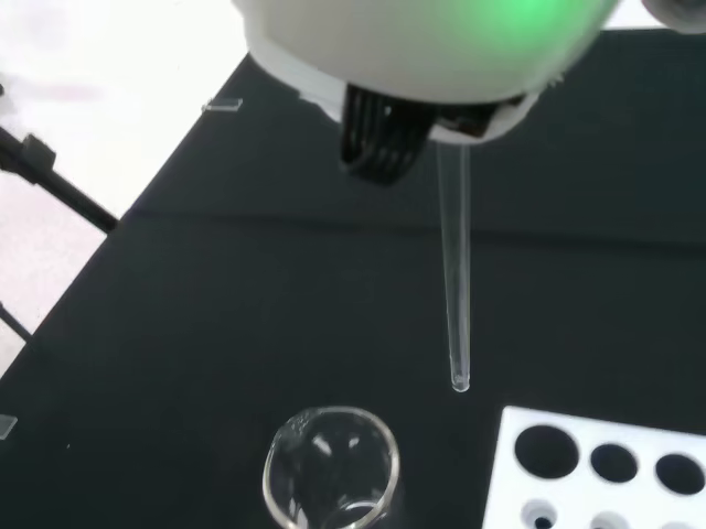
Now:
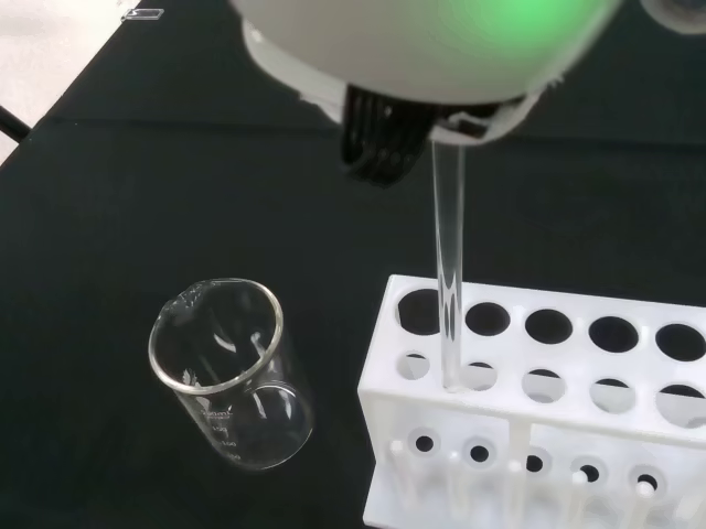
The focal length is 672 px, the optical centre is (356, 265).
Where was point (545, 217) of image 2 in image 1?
[644, 325]
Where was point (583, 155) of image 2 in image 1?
[678, 258]
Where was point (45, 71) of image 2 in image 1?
[106, 134]
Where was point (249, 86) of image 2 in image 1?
[328, 179]
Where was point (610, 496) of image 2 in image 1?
out of view
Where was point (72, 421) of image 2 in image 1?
out of view
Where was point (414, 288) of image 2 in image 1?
[529, 423]
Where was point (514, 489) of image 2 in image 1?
out of view
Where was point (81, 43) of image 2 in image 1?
[140, 107]
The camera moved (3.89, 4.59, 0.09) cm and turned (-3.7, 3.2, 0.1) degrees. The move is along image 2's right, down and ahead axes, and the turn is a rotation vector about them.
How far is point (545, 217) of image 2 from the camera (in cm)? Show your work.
In image 1: (644, 325)
Lens distortion: small
With the camera's turn undone = (644, 325) rotated by (3.7, -3.2, -0.1) degrees = (600, 280)
Parallax in y = 280 - 217 = 63 px
Pixels from centre = 280 - 265 = 15 px
Depth = (focal length * move down - pixels from centre * move ahead) / parallax = (672 * 4.59 - 15 * 0.09) / 63 = (3084.48 - 1.35) / 63 = 3083.13 / 63 = 48.9 cm
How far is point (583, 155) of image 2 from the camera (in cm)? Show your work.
In image 1: (678, 258)
Lens distortion: small
With the camera's turn undone = (678, 258) rotated by (3.7, -3.2, -0.1) degrees = (634, 215)
Parallax in y = 215 - 155 = 60 px
Pixels from centre = 215 - 265 = -50 px
Depth = (focal length * move down - pixels from centre * move ahead) / parallax = (672 * 4.59 - (-50) * 0.09) / 60 = (3084.48 - (-4.5)) / 60 = 3088.98 / 60 = 51.5 cm
